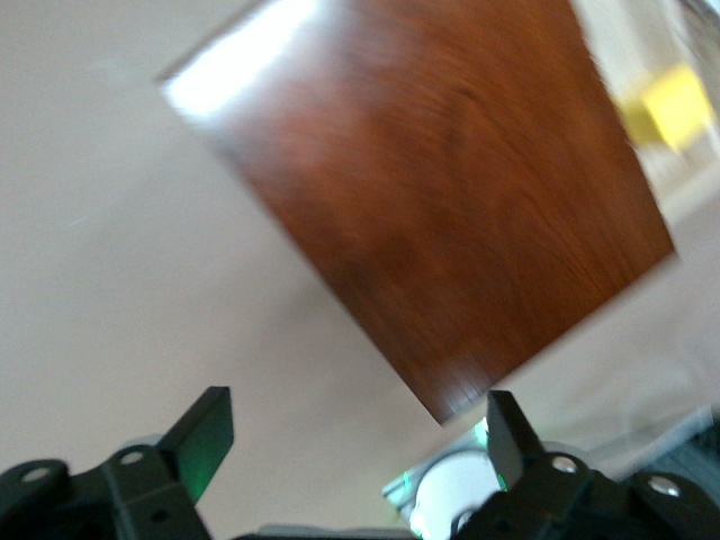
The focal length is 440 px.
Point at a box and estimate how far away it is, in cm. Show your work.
Position in the image: (440, 191)
Endpoints: (301, 250), (583, 39)
Size in pixels = sqrt((583 - 301)**2 + (250 - 39)**2) = 352 px
Physical size ~ 25.0 cm
Depth = focal length * physical size / size in pixels = 440 * 25.0 / 352 = 31.2 cm
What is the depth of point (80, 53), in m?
0.428
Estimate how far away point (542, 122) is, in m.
0.319
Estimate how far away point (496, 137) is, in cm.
31.6
